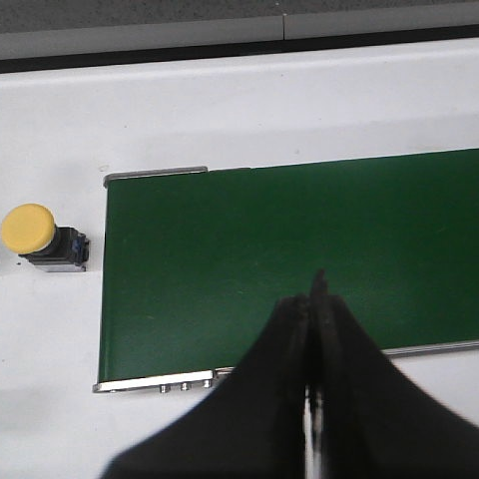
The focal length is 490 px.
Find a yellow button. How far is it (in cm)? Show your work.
Position in the image: (29, 225)
Edges: (1, 229), (54, 229)
Size in the image = 54 - 1 = 53 px
Physical size ≈ 3.6 cm
Depth = focal length * physical size / size in the image = 490 * 3.6 / 53 = 33.3 cm
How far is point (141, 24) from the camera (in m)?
0.445
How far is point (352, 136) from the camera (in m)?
0.475
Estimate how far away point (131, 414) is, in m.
0.379
